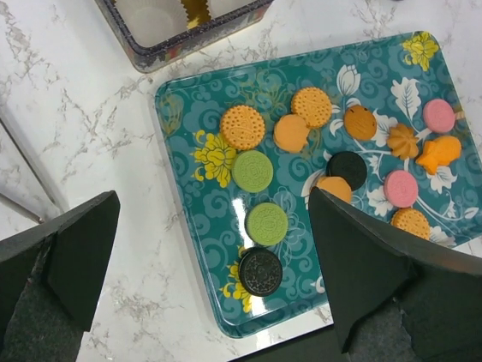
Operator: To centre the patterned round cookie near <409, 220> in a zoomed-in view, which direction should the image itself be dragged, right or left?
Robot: Left
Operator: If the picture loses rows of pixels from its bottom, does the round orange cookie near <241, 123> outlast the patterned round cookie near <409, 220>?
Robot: Yes
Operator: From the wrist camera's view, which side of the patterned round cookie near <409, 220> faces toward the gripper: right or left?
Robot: Left
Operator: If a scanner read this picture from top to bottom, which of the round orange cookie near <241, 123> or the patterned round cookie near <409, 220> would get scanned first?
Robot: The round orange cookie
